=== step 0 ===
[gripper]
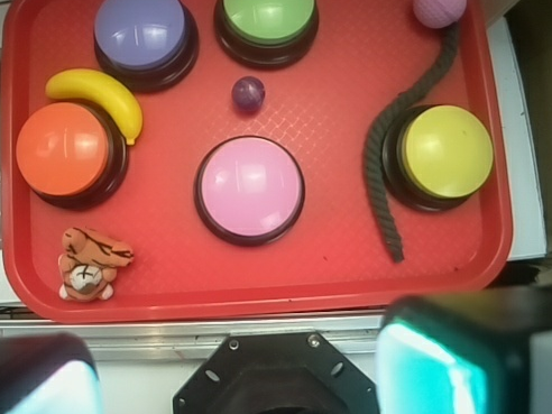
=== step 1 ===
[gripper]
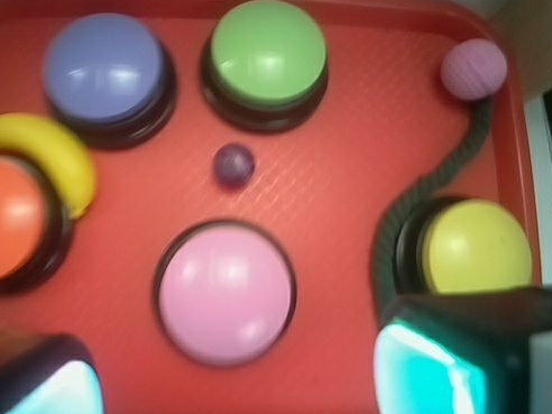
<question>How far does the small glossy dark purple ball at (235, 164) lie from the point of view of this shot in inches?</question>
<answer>8.9 inches</answer>
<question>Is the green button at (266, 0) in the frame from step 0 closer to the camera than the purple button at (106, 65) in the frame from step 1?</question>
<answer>nope</answer>
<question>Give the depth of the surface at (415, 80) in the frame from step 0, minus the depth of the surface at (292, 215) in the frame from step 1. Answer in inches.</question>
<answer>3.2 inches</answer>
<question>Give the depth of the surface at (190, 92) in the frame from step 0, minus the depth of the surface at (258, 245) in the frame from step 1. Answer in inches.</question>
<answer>3.9 inches</answer>
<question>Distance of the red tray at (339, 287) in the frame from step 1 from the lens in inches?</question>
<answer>9.5 inches</answer>
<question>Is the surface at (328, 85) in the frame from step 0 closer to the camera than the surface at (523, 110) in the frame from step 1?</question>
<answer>nope</answer>
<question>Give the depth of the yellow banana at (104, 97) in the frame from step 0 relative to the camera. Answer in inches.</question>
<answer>11.0 inches</answer>
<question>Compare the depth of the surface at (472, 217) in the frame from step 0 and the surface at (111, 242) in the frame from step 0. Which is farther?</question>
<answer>the surface at (472, 217) in the frame from step 0</answer>
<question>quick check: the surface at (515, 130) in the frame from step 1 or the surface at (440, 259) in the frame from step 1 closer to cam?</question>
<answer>the surface at (440, 259) in the frame from step 1</answer>
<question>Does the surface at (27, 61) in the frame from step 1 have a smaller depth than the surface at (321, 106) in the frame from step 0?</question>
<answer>yep</answer>
